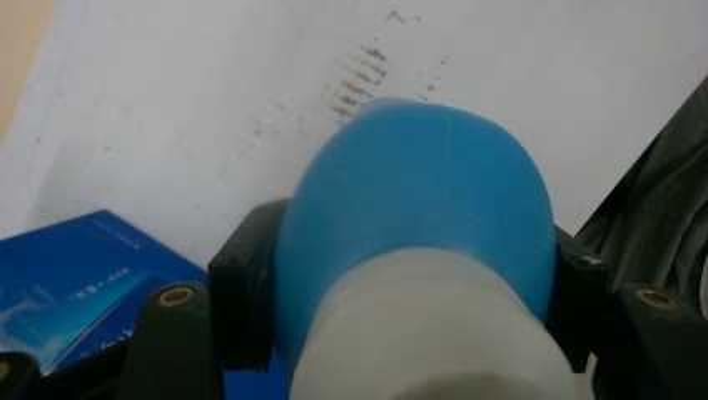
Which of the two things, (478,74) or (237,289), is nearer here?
(237,289)

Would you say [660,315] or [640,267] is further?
[640,267]

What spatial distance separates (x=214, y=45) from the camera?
1.037 feet

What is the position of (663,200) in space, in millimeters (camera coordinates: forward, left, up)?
(448, -386, 0)

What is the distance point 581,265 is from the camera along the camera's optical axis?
7.7cm

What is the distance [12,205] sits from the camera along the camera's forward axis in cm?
36.2

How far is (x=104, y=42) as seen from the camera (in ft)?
1.058

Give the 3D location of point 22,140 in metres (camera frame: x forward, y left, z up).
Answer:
(0.348, 0.321, 0.058)

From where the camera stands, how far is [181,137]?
335mm

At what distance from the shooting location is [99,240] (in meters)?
0.310

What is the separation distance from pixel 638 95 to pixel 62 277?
0.473 metres

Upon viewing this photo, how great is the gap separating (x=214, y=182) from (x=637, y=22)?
385 millimetres

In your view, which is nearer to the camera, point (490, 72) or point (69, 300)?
point (69, 300)

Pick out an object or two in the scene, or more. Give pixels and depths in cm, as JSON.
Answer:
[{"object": "bottle", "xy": [418, 207], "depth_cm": 7.5}]

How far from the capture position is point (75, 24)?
1.053 ft

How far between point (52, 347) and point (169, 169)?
17.5 cm

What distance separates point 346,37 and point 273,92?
7.9 cm

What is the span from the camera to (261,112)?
32.5cm
